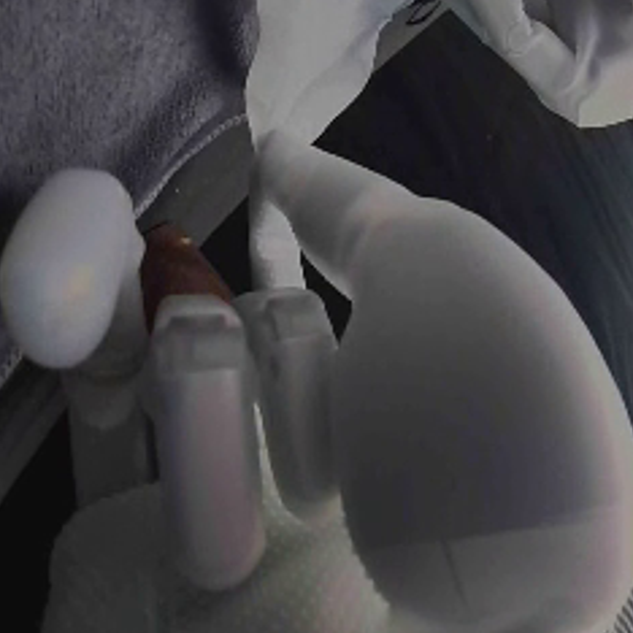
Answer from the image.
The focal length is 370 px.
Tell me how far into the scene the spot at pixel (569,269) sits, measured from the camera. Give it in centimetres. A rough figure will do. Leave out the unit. 112
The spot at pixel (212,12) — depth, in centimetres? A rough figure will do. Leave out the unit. 8
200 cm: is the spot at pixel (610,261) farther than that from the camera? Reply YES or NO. NO
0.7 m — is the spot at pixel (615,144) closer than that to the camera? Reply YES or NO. NO
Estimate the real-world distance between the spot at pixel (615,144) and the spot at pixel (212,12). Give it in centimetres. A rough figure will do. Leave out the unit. 202
